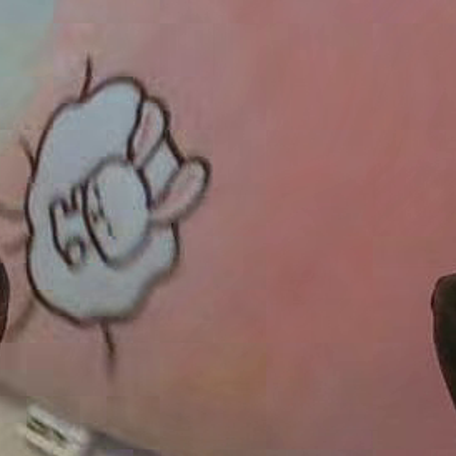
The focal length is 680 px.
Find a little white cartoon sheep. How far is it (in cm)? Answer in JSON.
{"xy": [102, 202], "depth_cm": 22.3}
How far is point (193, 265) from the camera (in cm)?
21.4
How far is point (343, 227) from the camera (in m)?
0.200
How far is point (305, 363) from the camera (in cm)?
19.7
